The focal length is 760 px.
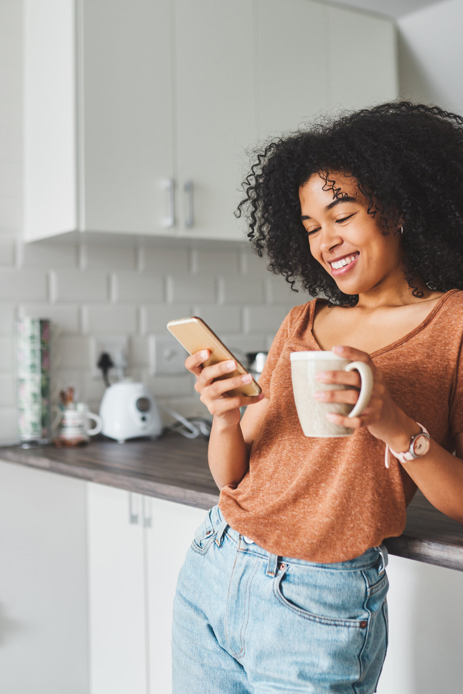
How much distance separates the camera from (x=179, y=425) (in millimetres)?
2417

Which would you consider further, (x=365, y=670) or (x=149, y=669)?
(x=149, y=669)

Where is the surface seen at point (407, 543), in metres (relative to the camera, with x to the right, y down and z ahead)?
(0.23, 0.26, 1.01)

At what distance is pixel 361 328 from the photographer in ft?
3.51

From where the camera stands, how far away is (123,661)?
2.09 meters

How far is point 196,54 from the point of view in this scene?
212cm

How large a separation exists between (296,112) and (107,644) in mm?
1656

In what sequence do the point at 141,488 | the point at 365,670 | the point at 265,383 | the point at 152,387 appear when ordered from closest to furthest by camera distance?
1. the point at 365,670
2. the point at 265,383
3. the point at 141,488
4. the point at 152,387

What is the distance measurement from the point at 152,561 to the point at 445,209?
1256mm

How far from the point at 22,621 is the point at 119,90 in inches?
58.8

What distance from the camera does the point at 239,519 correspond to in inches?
38.6

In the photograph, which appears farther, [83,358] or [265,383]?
[83,358]

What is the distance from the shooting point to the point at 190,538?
1790mm

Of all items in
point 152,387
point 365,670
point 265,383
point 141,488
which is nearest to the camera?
point 365,670

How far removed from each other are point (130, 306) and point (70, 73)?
2.41 feet

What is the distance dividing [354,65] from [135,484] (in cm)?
156

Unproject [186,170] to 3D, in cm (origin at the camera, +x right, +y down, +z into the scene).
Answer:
(-13, -49, 211)

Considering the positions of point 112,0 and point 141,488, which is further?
point 112,0

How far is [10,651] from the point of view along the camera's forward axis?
215 centimetres

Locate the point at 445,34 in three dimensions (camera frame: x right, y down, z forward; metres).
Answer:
(0.68, -1.00, 2.39)

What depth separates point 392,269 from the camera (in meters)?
1.07

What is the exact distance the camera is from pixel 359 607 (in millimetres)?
919

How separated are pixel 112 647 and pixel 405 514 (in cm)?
145
